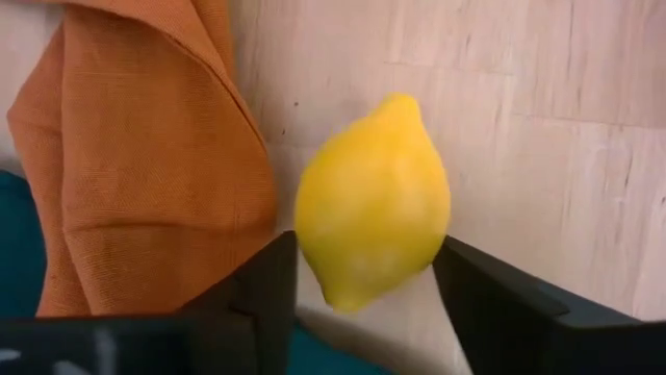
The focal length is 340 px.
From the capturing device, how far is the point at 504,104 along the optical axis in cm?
11.3

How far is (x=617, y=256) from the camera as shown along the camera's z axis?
0.360 feet

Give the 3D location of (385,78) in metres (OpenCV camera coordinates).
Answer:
(0.019, -0.039, 0.119)

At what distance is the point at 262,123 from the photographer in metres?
0.127

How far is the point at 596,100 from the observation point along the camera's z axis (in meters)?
0.109

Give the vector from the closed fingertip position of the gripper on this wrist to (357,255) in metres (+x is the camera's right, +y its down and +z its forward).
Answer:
(-0.004, -0.002, -0.026)

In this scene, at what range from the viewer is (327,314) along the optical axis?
12.7 cm

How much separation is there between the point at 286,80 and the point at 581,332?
11.1cm

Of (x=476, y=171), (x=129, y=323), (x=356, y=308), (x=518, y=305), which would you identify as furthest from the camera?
(x=476, y=171)

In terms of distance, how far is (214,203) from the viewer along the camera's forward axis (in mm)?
105

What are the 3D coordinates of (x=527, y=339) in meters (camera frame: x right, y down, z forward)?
(0.039, 0.029, 0.066)

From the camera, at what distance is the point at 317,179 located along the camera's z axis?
0.284 feet

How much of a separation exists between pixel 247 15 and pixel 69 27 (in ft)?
0.197

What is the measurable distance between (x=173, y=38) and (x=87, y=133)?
47mm

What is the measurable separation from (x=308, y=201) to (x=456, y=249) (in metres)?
0.043

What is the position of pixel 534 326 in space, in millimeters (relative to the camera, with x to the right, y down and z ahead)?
(39, 26, 64)

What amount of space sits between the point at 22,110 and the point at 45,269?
0.191 feet

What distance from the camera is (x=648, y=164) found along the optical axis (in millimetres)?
107

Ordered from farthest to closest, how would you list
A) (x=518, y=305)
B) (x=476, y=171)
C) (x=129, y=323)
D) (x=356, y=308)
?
(x=476, y=171)
(x=356, y=308)
(x=518, y=305)
(x=129, y=323)

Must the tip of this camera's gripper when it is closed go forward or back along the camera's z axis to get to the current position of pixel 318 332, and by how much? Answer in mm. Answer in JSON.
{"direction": "forward", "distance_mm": 18}

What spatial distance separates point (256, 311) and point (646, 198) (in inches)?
4.95

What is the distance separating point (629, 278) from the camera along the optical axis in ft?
0.359

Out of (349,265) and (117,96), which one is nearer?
(349,265)

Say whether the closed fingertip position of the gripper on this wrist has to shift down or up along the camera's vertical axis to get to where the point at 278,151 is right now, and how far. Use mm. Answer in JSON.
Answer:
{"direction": "up", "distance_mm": 33}

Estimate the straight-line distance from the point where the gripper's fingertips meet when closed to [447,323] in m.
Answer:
0.044

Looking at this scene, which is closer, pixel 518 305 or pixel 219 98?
pixel 518 305
